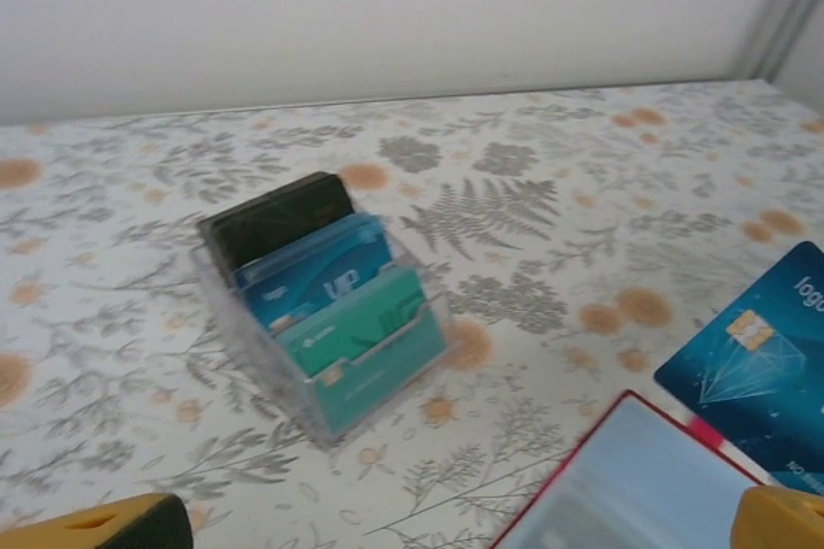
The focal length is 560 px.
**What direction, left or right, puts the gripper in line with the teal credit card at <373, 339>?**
left

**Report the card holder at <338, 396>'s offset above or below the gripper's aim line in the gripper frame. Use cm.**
down 9.3

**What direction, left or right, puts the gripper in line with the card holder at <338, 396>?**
left

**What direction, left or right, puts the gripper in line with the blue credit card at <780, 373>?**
right

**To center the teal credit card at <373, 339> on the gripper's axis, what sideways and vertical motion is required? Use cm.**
left 4.5 and down 7.4

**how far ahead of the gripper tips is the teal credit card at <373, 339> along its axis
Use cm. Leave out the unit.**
20.2

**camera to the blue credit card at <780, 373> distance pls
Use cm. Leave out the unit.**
15.8

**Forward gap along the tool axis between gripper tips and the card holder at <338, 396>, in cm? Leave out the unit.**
17.3

